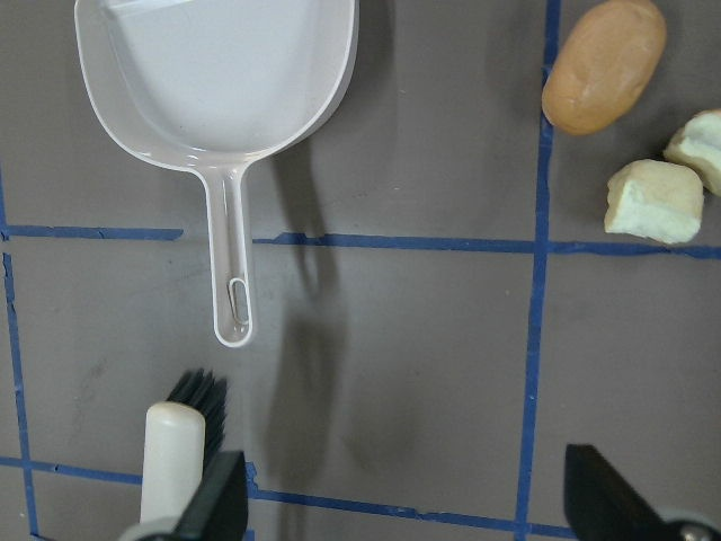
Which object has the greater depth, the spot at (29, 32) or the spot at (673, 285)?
The spot at (29, 32)
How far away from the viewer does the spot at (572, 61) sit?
33.7 cm
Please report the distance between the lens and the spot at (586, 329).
41.1 cm
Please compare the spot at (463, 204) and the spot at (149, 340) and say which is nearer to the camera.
The spot at (463, 204)
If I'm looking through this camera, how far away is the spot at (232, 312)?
37.0 cm
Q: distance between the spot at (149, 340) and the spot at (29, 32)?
29.4 cm
